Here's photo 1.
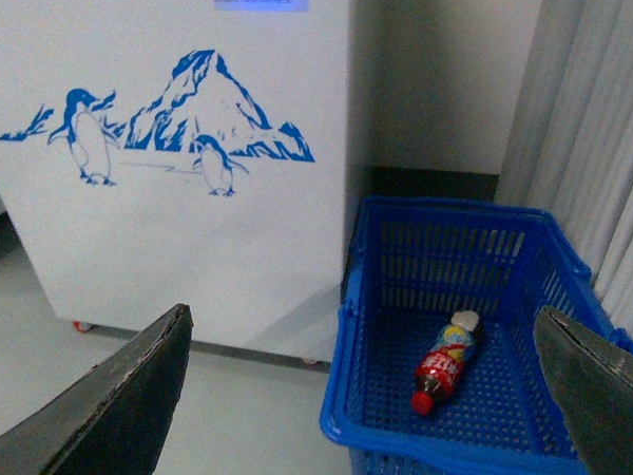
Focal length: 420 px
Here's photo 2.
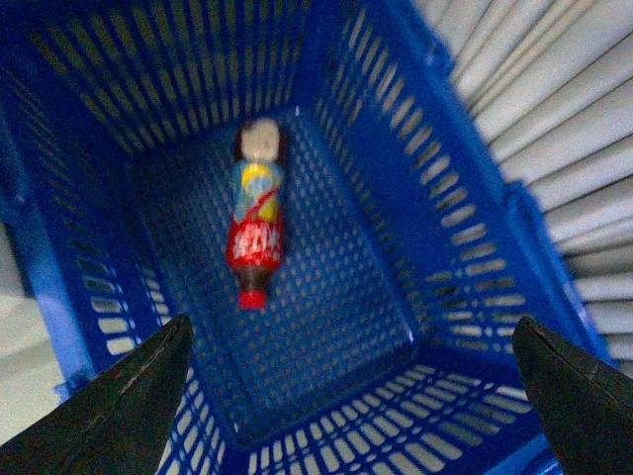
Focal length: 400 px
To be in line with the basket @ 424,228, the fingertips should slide 98 millimeters to the right.
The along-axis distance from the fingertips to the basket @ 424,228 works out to 271 millimeters.
